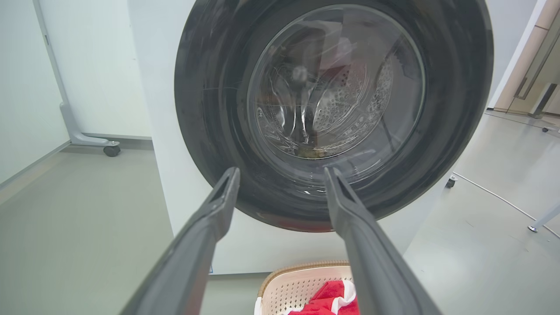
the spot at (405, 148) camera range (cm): 39.9
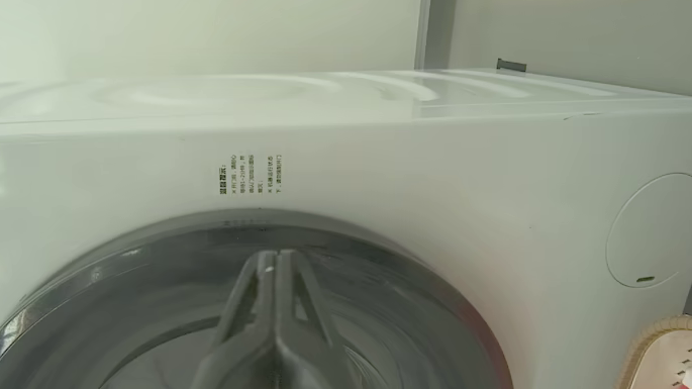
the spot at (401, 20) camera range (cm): 104.0
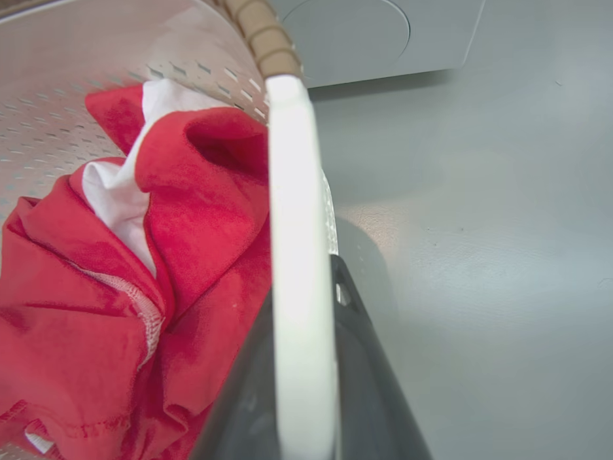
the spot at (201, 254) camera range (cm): 16.8
